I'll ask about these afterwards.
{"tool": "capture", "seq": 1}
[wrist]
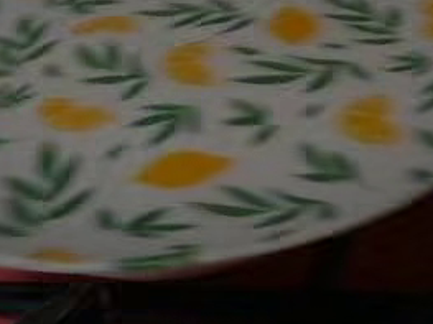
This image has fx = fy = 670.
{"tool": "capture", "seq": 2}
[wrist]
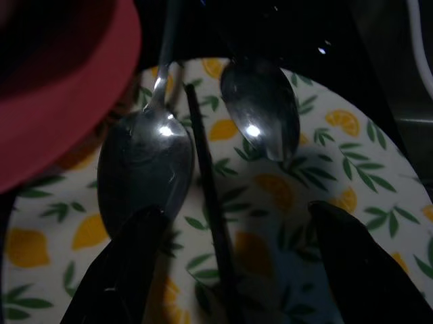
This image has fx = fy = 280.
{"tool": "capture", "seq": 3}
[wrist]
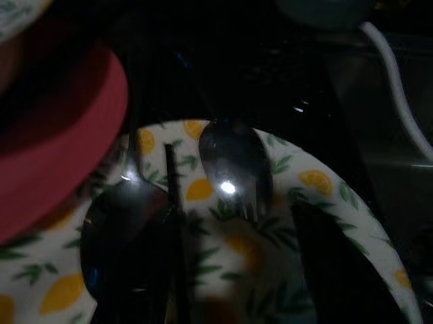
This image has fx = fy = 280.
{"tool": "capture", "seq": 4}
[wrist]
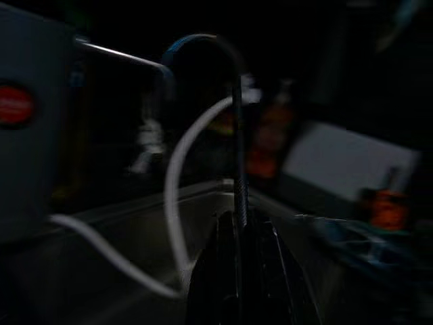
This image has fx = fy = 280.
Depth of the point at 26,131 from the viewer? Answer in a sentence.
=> The camera sees the point at 26,131 at a depth of 270 mm.
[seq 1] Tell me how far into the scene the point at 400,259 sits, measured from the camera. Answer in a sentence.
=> Relative to the camera, the point at 400,259 sits at a depth of 190 mm.
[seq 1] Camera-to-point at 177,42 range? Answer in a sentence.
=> The picture puts the point at 177,42 at a depth of 208 mm.
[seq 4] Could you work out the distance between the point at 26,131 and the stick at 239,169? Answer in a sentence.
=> The 3D distance between the point at 26,131 and the stick at 239,169 comes to 253 mm.
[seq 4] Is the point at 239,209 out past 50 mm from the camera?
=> yep
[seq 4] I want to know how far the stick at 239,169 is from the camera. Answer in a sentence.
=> The distance from the camera to the stick at 239,169 is 119 mm.
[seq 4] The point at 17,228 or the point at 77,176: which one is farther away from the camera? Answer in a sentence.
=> Checking the point at 17,228 against the point at 77,176, the farther from the camera turns out to be the point at 77,176.
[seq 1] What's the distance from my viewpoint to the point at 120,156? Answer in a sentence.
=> The distance between the lens and the point at 120,156 is 166 mm.
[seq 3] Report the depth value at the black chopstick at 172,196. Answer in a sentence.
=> The z-distance from the camera to the black chopstick at 172,196 is 150 mm.
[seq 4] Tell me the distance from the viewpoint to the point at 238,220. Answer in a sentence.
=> The point at 238,220 is at a depth of 100 mm.
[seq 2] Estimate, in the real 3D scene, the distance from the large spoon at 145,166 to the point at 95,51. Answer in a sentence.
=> The vector from the large spoon at 145,166 to the point at 95,51 has a length of 80 mm.
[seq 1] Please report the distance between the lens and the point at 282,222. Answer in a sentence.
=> From where the picture was taken, the point at 282,222 is about 136 mm away.
